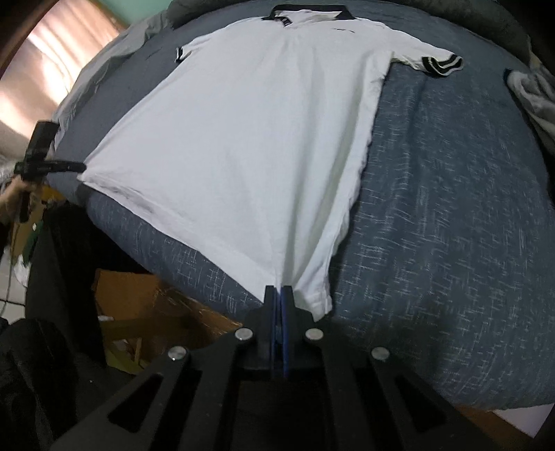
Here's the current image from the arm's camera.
viewer distance to the point at [279, 188] ... 186 mm
viewer distance to the point at [345, 319] ... 152 mm
viewer distance to the point at [407, 228] ... 157 mm
viewer distance to the point at [336, 202] ... 176 mm
viewer distance to the point at [230, 136] ... 226 mm
